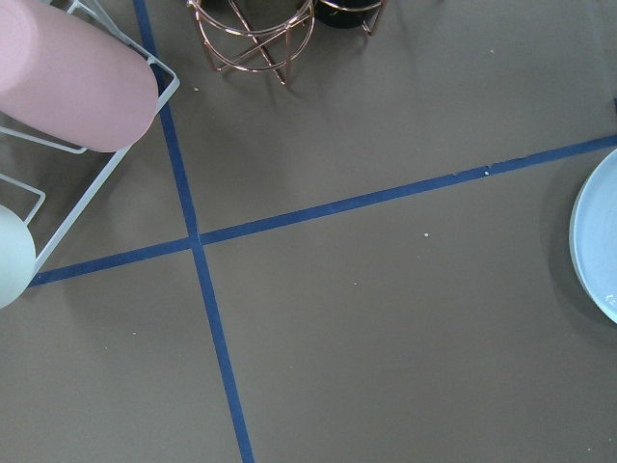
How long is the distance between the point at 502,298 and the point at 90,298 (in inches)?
14.15

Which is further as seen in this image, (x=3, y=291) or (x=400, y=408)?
(x=400, y=408)

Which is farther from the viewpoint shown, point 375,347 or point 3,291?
point 375,347

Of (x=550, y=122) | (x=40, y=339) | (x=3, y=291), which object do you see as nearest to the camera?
(x=3, y=291)

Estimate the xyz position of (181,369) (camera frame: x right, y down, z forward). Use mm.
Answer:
(-108, 116, 382)

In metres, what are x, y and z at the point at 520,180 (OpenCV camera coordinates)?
(0.191, -0.048, 0.406)

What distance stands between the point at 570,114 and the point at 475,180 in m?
0.108

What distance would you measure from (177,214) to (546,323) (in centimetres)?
34.2

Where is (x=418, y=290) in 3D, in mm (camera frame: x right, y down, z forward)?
(97, 50, 397)

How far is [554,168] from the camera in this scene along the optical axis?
40.7 cm

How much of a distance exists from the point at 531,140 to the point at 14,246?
1.357 feet

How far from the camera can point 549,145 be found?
1.336 feet

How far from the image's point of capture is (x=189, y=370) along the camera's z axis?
0.383 metres

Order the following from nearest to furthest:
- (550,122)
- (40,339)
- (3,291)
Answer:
(3,291) → (40,339) → (550,122)

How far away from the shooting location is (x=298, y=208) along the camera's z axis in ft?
1.279

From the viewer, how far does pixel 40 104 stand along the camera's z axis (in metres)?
0.247

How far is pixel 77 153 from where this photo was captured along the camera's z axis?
377mm

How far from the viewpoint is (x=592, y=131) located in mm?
411

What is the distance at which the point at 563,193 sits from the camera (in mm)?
408

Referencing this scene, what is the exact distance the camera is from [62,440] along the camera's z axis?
37.5cm

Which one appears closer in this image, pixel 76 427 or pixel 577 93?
pixel 76 427

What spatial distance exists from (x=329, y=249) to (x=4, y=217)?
0.237 m

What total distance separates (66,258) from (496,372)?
1.270 ft
